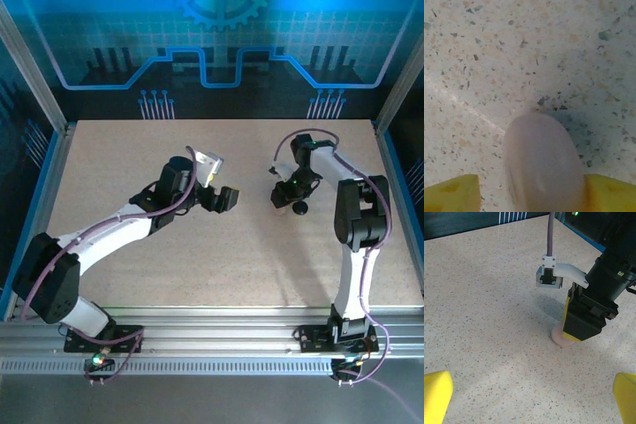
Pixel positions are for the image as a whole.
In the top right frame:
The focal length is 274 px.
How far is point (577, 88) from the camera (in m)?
0.111
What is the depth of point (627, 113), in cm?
10.7
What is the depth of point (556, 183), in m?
0.078
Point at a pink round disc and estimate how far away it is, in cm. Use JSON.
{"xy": [542, 187], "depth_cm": 7.7}
